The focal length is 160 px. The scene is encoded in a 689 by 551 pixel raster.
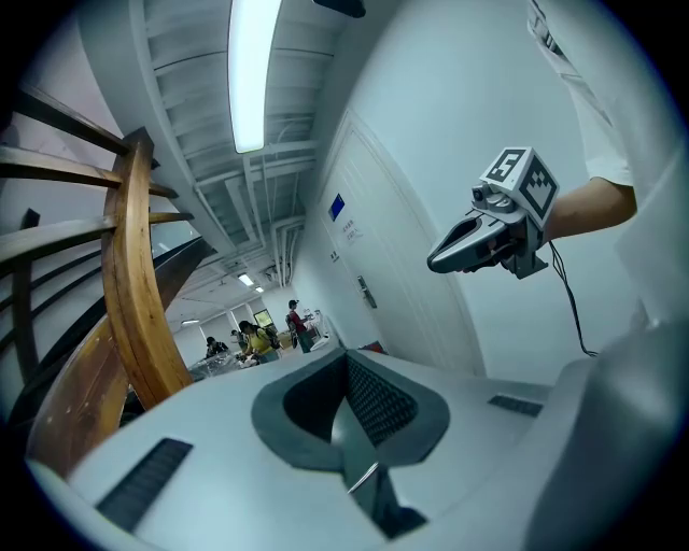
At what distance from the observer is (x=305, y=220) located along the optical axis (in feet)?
7.50

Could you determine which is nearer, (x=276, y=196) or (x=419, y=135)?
(x=419, y=135)

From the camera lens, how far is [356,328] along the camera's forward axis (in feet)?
7.45

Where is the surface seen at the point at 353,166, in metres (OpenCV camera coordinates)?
(0.058, -0.736, 1.026)

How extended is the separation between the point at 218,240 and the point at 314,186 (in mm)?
1444

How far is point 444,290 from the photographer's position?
835mm

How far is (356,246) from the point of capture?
1415 millimetres

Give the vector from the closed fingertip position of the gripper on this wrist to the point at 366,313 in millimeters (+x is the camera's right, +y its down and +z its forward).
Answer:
(232, 431, 1681)

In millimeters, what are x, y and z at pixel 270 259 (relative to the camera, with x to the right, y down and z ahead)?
(-1809, -269, 3738)

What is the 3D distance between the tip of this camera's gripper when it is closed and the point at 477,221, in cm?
21.6

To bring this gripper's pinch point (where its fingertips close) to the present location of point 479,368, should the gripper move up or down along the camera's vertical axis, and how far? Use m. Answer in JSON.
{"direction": "down", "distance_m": 0.558}

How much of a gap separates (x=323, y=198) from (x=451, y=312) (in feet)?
4.89

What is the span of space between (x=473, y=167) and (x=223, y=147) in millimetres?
1714

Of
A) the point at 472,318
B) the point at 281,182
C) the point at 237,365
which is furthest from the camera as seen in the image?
the point at 281,182

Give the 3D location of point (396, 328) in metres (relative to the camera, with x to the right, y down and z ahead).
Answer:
(0.467, 0.527, 1.395)

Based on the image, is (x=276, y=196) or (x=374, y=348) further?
(x=276, y=196)

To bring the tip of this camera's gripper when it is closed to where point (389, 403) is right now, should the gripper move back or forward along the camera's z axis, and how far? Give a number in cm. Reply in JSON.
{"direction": "back", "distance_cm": 4.1}

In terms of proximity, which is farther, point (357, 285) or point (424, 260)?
point (357, 285)

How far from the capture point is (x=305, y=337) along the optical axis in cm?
395.7

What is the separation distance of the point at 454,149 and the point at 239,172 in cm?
149.4

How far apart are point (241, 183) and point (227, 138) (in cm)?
40.9

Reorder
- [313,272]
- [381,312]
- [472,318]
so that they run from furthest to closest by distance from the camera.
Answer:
[313,272], [381,312], [472,318]

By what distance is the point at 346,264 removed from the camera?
171.5 centimetres

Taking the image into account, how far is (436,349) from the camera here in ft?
3.43

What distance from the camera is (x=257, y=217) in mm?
1759

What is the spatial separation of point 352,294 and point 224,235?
5.892ft

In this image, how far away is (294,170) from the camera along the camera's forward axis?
139.1cm
